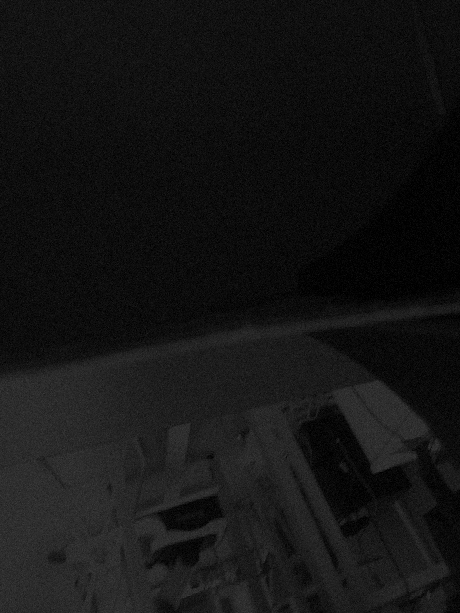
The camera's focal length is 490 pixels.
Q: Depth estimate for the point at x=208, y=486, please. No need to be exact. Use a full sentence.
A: The distance from the camera to the point at x=208, y=486 is 114 inches.
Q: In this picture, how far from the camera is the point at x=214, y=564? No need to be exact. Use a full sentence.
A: The distance from the camera to the point at x=214, y=564 is 125 inches.
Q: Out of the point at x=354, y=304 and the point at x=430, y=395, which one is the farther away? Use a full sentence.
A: Comparing the point at x=354, y=304 with the point at x=430, y=395, the object at greater depth is the point at x=354, y=304.
